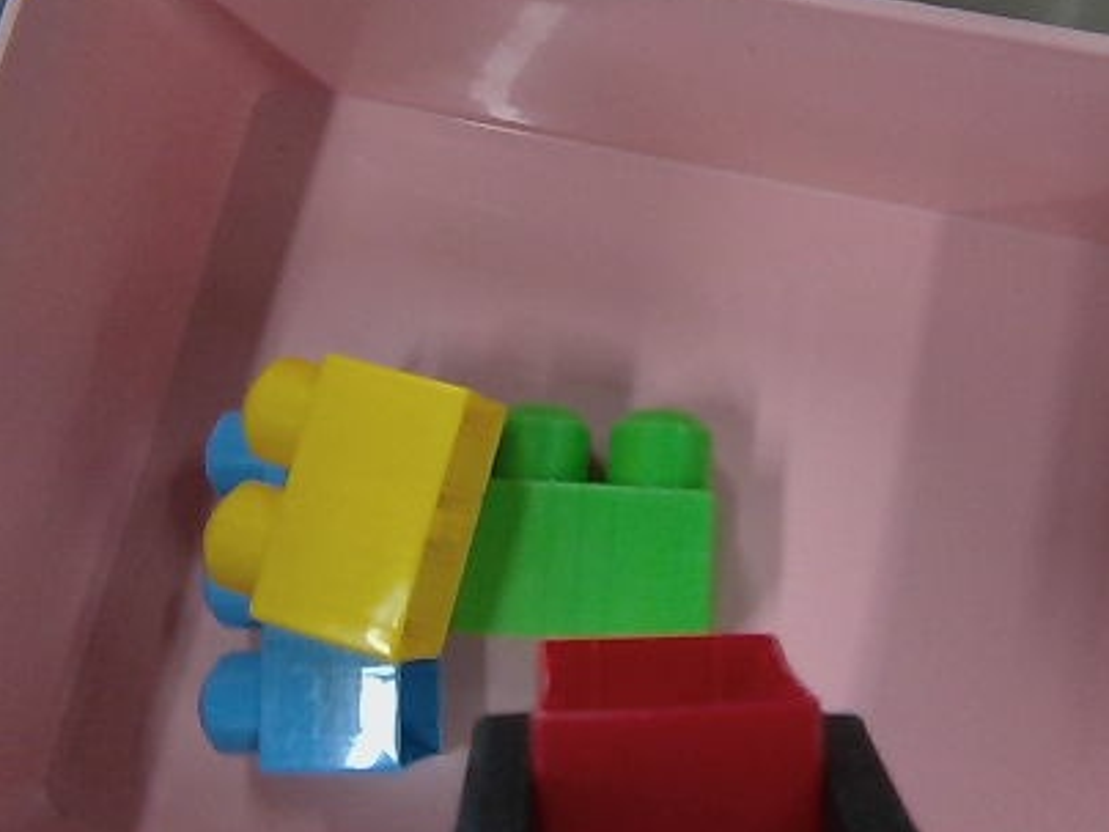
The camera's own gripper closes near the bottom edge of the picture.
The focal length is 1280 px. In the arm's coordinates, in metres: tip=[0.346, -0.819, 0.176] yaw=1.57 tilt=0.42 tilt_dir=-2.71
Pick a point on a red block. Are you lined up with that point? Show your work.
Red block: pixel (673, 745)
Going straight down, the gripper lands at: (667, 791)
Offset right in the picture ≈ 0.003 m
Offset up in the picture ≈ 0.006 m
Picture right, in the arm's axes = (cos(yaw), sin(yaw)) = (cos(1.57), sin(1.57)) = (0.001, 1.000)
Picture up, in the arm's axes = (-sin(yaw), cos(yaw)) = (-1.000, 0.001)
Move = offset right * picture right + offset up * picture up = 0.003 * (0.001, 1.000) + 0.006 * (-1.000, 0.001) = (-0.006, 0.003) m
New position = tip + move = (0.346, -0.819) + (-0.006, 0.003) = (0.340, -0.816) m
Length of the move = sqrt((-0.006)^2 + 0.003^2) = 0.007 m
Lined up (within 0.02 m)? 0.007 < 0.02, so yes
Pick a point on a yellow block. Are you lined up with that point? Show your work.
Yellow block: pixel (344, 558)
Going straight down, the gripper lands at: (667, 791)
Offset right in the picture ≈ -0.085 m
Offset up in the picture ≈ 0.041 m
Picture right, in the arm's axes = (cos(yaw), sin(yaw)) = (cos(1.57), sin(1.57)) = (0.001, 1.000)
Picture up, in the arm's axes = (-sin(yaw), cos(yaw)) = (-1.000, 0.001)
Move = offset right * picture right + offset up * picture up = -0.085 * (0.001, 1.000) + 0.041 * (-1.000, 0.001) = (-0.041, -0.085) m
New position = tip + move = (0.346, -0.819) + (-0.041, -0.085) = (0.305, -0.904) m
Length of the move = sqrt((-0.041)^2 + (-0.085)^2) = 0.094 m
Lined up (within 0.02 m)? 0.094 >= 0.02, so no
